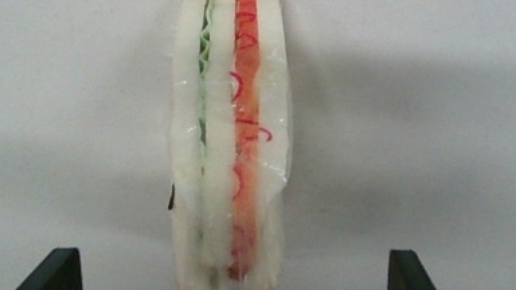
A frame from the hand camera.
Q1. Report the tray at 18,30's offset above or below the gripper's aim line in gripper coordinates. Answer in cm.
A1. 6.5 centimetres up

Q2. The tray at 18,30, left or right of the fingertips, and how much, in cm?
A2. 12.0 centimetres to the left

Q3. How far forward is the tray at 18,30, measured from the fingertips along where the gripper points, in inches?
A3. 4.5 inches

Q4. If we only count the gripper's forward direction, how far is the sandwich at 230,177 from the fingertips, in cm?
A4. 4.2 centimetres

